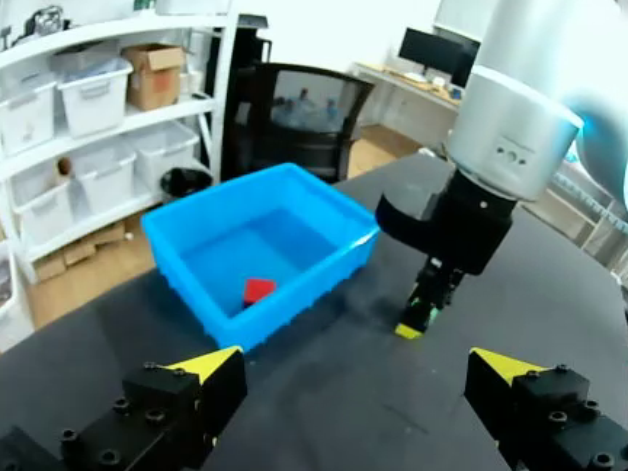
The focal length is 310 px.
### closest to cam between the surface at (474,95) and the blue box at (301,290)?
surface at (474,95)

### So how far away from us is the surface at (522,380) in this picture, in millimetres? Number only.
64

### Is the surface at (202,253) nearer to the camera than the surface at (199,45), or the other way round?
surface at (202,253)

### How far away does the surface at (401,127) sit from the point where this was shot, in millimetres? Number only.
3137

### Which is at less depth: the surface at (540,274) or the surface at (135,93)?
surface at (540,274)

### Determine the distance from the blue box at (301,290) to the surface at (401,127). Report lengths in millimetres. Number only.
3259

